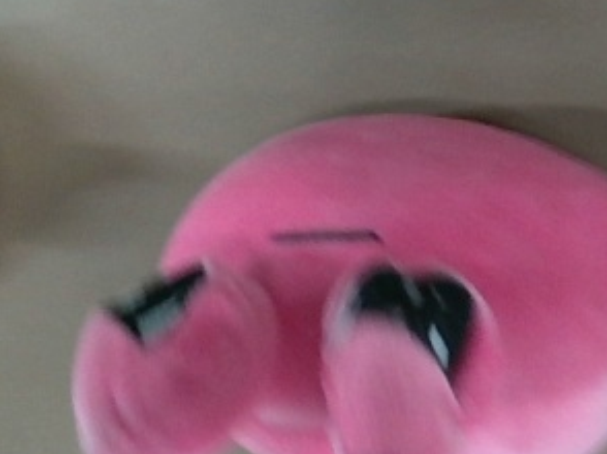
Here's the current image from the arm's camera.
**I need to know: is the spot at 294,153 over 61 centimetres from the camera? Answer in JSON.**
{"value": false}

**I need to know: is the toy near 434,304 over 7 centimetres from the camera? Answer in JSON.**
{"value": true}

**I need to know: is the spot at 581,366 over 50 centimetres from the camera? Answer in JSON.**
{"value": false}

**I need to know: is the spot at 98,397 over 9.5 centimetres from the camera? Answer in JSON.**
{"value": true}

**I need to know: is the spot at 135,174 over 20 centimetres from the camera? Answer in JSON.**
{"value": true}

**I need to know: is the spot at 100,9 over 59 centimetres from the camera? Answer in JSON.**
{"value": false}

